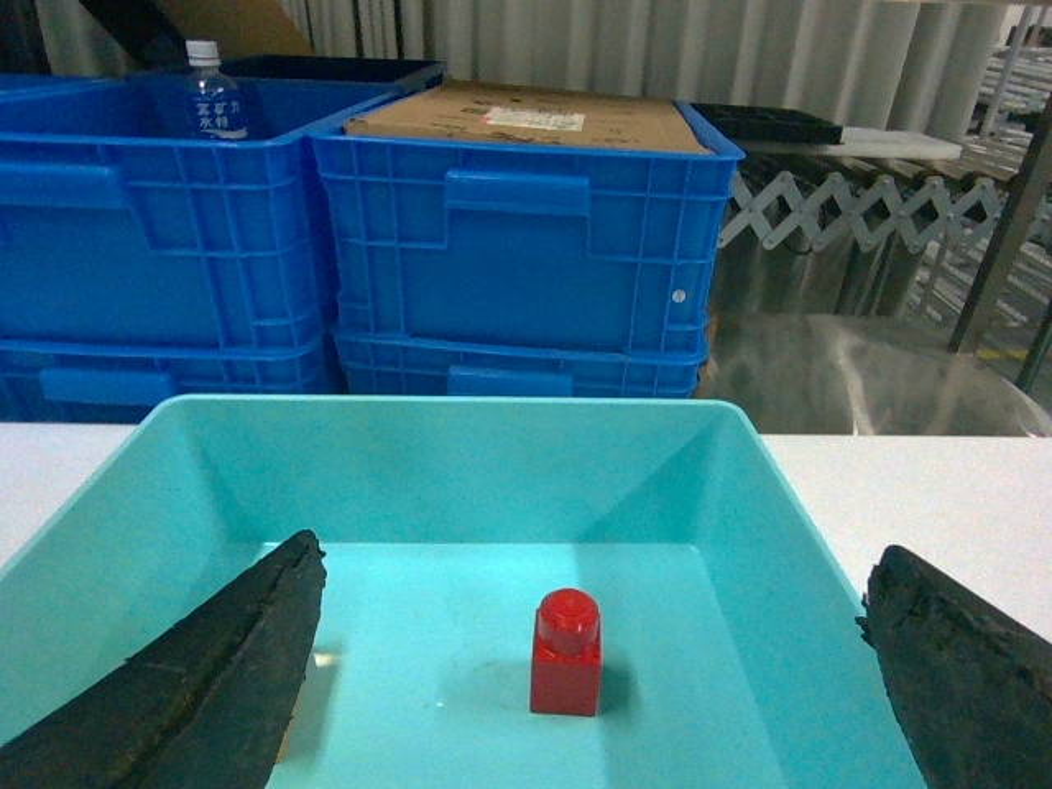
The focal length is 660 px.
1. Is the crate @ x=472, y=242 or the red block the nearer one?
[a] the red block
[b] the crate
[a] the red block
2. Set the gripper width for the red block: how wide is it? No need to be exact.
1 inch
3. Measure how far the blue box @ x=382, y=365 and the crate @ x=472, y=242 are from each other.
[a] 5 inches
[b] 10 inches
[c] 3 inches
[a] 5 inches
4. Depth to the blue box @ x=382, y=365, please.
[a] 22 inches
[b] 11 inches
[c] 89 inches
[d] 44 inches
[a] 22 inches
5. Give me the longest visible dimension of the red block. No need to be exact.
2 inches
